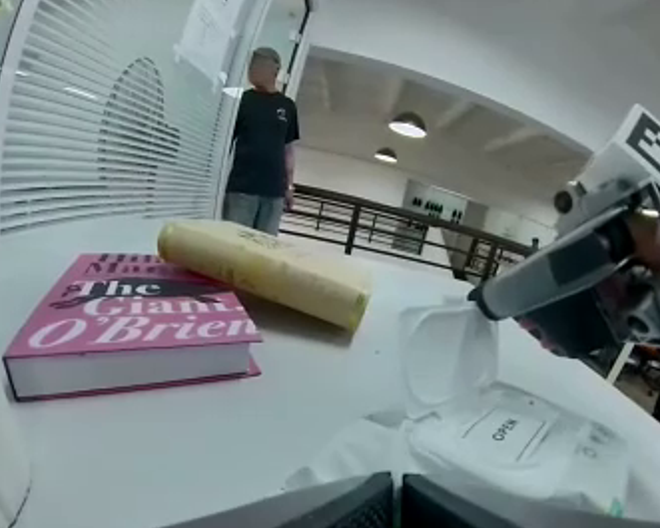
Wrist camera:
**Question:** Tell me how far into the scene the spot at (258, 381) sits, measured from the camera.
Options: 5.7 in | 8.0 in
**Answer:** 8.0 in

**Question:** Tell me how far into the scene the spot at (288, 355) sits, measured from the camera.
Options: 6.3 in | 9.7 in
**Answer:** 9.7 in

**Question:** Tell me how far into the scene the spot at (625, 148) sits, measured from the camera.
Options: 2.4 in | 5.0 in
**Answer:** 5.0 in

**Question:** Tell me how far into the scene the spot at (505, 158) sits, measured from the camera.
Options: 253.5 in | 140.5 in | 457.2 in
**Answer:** 140.5 in

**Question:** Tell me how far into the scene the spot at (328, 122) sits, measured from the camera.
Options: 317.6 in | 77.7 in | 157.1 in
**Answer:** 157.1 in

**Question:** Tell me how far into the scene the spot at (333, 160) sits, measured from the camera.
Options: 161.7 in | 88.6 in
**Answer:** 161.7 in

